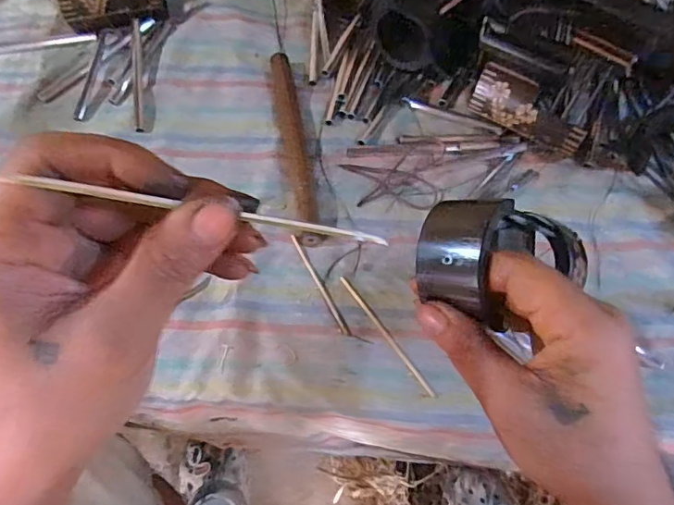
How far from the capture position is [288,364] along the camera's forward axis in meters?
0.410

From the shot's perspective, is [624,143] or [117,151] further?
[624,143]

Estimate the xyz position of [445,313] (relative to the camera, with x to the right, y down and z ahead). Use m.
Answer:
(0.052, 0.030, 0.258)

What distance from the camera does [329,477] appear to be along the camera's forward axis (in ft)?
2.741

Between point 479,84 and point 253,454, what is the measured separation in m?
0.668

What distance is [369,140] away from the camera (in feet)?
1.649

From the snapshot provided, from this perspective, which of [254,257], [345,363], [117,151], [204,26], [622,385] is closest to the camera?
[117,151]

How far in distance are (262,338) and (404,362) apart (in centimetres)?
11.4

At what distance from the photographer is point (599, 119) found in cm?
51.3

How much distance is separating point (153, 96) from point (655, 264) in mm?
478

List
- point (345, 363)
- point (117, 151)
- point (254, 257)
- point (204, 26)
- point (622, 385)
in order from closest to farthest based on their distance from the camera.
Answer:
point (117, 151) → point (622, 385) → point (345, 363) → point (254, 257) → point (204, 26)

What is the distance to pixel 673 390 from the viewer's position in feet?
1.305

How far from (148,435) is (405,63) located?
0.709 meters

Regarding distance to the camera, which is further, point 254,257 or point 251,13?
point 251,13

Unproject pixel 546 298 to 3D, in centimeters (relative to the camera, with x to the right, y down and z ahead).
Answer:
(9.0, 2.0, 23.1)

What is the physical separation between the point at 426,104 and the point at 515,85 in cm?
8.8

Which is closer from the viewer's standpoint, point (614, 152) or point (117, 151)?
point (117, 151)

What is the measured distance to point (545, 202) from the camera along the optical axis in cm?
46.8

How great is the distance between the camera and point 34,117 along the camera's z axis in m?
0.520

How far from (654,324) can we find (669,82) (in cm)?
23.8

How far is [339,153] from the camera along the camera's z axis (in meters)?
0.500

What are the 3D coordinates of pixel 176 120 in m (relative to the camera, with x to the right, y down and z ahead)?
(-0.152, -0.123, 0.507)

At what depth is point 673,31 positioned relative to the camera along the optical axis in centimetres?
51.8
